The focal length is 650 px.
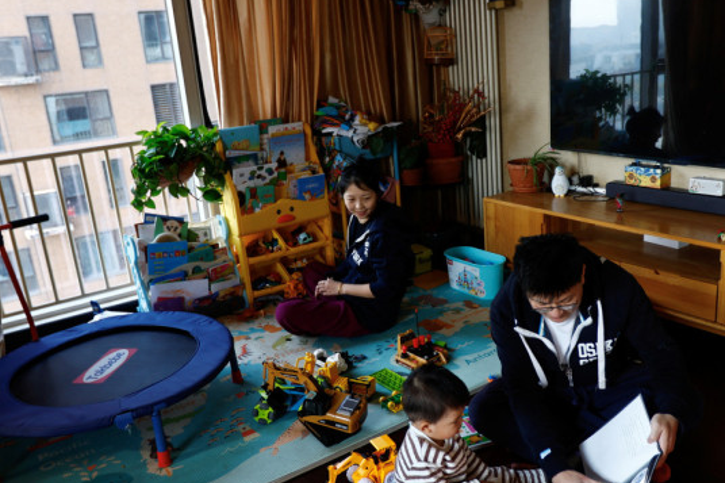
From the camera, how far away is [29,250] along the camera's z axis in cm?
440

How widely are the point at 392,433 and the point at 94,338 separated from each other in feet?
4.70

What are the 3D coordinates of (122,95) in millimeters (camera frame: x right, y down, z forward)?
(-1555, -949, 4268)

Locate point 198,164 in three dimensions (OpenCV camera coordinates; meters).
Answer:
(-0.90, -0.42, 3.58)

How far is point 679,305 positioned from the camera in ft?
9.45

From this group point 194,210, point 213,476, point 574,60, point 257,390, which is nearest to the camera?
point 213,476

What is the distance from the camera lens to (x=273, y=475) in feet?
7.47

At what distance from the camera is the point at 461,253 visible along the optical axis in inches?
153

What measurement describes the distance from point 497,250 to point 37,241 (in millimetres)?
3005

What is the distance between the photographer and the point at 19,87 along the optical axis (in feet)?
12.9

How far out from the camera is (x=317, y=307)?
3174 millimetres

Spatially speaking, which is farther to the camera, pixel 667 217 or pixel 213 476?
pixel 667 217

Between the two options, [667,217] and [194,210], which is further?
[194,210]

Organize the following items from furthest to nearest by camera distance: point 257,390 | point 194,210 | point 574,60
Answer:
1. point 194,210
2. point 574,60
3. point 257,390

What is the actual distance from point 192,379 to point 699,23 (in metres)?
2.74

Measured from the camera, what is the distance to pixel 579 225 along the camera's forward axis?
3651 mm

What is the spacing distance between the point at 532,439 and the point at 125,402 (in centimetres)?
141

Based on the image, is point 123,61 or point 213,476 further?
point 123,61

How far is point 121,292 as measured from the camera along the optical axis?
13.0ft

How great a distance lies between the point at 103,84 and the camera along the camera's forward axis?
4209 mm

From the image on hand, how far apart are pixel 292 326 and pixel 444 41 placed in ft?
7.55

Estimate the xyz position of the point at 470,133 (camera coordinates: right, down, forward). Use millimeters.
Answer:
(706, -709, 4208)

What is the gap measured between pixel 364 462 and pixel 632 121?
2321 millimetres
